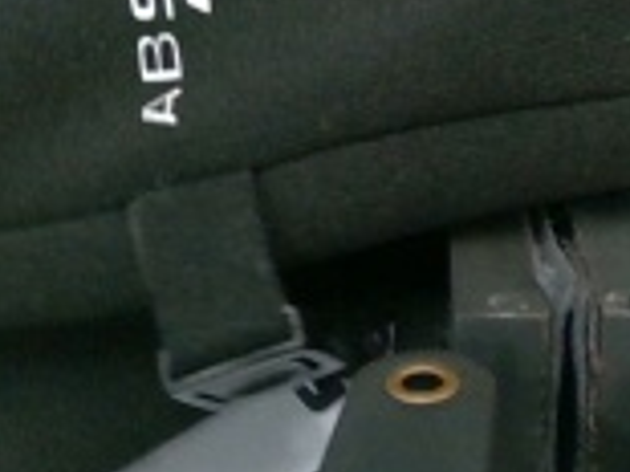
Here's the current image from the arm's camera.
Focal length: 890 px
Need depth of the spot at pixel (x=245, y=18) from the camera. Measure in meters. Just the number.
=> 0.089
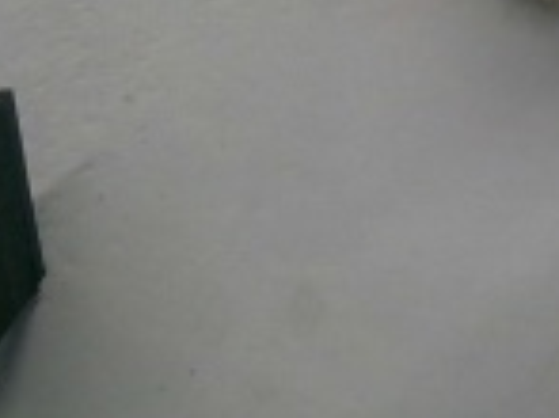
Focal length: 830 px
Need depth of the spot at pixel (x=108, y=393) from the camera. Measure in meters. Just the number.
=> 0.097
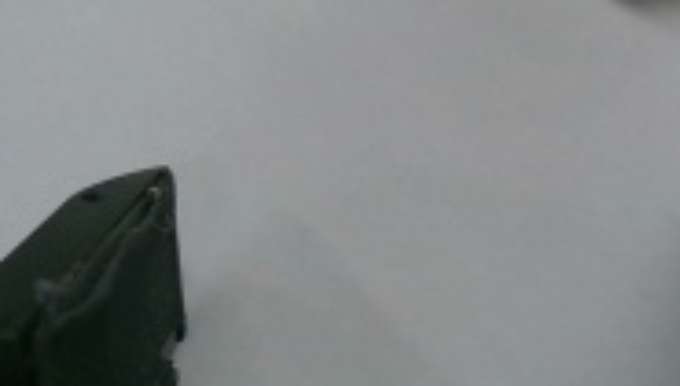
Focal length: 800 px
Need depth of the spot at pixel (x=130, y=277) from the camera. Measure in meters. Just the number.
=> 0.076
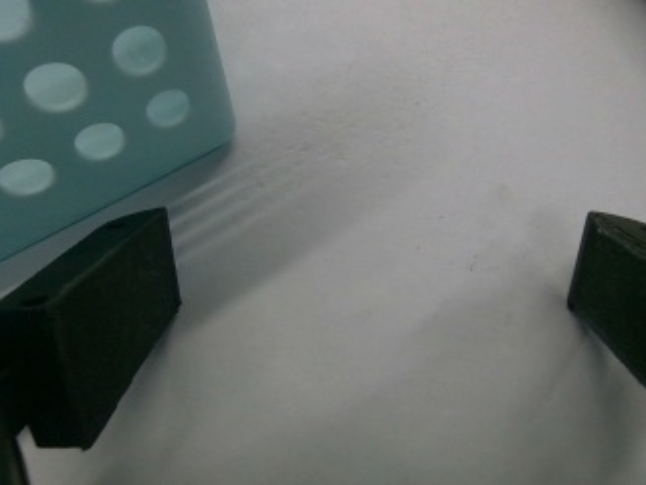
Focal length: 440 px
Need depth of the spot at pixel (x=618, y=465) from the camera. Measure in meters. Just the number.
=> 0.084
